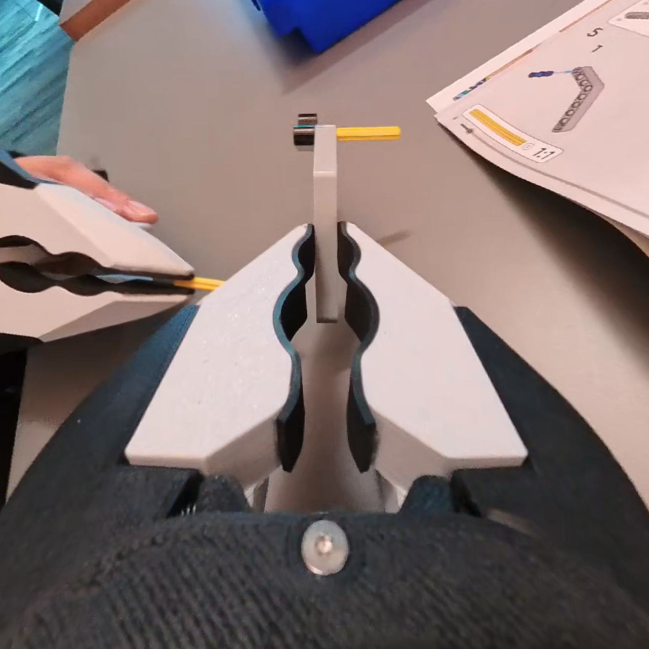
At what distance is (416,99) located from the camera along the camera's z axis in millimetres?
211

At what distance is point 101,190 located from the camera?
0.191 m

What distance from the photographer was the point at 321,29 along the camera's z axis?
24.8 cm

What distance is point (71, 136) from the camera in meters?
0.391

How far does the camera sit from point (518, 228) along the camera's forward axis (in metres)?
0.161

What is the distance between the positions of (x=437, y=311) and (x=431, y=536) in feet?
0.163

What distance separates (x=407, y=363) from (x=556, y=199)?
4.86 inches

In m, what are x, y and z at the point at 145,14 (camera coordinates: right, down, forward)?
(-0.224, -0.389, 0.456)

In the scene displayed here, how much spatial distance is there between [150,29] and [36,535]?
1.807 feet

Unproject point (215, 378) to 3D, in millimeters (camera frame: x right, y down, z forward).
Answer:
(-20, 9, 79)

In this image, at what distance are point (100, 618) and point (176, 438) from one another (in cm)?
2.4

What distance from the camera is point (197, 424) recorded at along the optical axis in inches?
2.82

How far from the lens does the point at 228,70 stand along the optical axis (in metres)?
0.313

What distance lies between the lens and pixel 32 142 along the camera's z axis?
2537 mm

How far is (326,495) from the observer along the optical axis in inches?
6.24

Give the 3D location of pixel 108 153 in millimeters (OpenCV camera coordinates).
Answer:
(-191, -153, 341)
